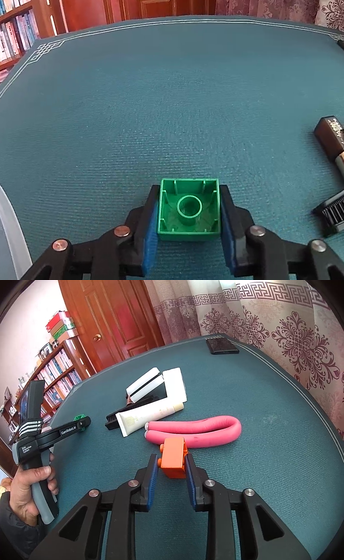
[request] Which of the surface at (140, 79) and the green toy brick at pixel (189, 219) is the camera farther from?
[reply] surface at (140, 79)
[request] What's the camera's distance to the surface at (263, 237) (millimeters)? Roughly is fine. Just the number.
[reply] 71
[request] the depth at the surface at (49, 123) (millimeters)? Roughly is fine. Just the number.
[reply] 186
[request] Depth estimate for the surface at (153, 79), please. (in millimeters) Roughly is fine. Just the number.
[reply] 218
